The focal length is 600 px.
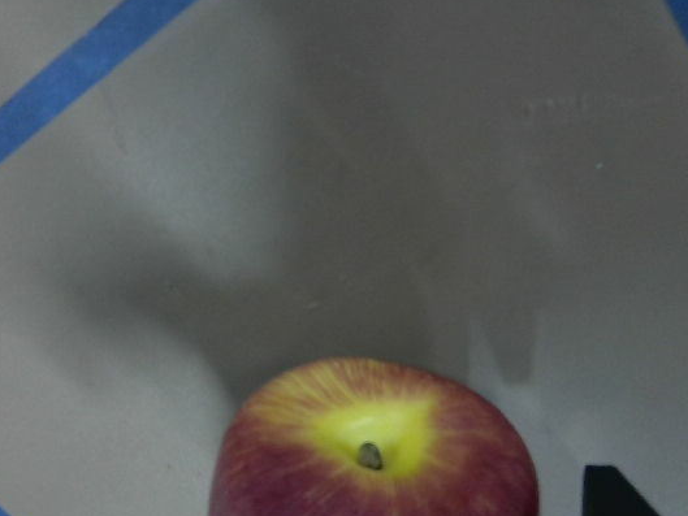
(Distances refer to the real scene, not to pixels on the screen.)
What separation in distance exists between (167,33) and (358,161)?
5.3 cm

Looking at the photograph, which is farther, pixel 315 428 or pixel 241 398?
pixel 241 398

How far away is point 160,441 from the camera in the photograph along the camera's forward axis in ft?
0.566

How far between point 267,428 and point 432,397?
0.041 m

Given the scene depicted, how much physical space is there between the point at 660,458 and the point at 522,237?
0.268 feet

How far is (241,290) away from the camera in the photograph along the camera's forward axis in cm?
15.9

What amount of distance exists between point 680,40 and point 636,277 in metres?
0.059

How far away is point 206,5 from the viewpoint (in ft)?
0.455

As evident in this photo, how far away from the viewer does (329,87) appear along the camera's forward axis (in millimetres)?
144

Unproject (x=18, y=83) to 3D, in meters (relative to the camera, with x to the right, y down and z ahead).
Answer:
(-0.077, -0.041, 0.143)

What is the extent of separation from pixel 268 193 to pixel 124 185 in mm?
36

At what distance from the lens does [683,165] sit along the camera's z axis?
0.491ft

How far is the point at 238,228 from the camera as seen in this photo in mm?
154

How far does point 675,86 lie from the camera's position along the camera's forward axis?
144mm

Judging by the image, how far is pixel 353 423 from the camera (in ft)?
0.466

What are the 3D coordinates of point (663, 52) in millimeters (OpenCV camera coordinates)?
(75, -48, 142)

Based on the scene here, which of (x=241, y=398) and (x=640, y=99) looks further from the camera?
(x=241, y=398)

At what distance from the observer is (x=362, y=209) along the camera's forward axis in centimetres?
15.3

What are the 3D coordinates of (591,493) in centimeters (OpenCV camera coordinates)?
(5.7, 5.5, 13.9)

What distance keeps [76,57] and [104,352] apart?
7.6 centimetres
